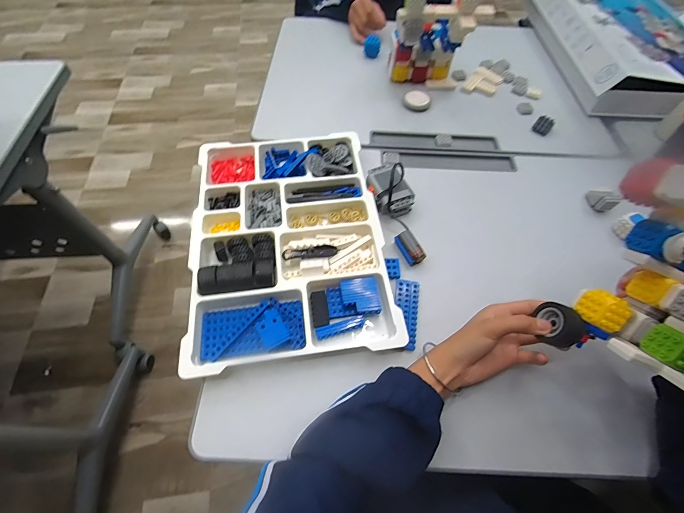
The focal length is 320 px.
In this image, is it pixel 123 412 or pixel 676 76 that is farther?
pixel 123 412

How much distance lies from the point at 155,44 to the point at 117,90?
45.6cm

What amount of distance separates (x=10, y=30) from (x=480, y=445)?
114.93 inches

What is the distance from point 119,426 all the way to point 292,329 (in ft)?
2.41

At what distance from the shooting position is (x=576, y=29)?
0.67 metres

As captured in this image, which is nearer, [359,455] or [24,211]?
[359,455]

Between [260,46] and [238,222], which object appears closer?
[238,222]

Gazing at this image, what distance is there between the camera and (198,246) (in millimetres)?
445

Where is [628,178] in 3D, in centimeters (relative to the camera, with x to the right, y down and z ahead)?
(25.5, -7.0, 28.7)

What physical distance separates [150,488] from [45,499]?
10.48 inches

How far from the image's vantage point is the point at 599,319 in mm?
311

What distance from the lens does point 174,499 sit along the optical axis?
0.84m

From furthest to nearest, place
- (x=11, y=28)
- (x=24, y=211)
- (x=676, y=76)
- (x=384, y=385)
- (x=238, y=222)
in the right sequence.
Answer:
(x=11, y=28), (x=24, y=211), (x=676, y=76), (x=238, y=222), (x=384, y=385)

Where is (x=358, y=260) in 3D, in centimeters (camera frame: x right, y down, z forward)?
(2.4, 0.6, 45.7)

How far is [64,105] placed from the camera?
151.6 centimetres

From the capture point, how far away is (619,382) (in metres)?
0.38

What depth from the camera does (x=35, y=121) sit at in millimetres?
615

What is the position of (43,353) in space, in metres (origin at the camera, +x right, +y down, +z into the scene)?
(-0.918, 0.297, 0.992)

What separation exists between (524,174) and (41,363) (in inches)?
54.36

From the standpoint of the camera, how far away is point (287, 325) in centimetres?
40.6

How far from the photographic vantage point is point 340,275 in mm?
435

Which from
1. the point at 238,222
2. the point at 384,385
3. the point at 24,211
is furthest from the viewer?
the point at 24,211

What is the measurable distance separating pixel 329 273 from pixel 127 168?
1355mm
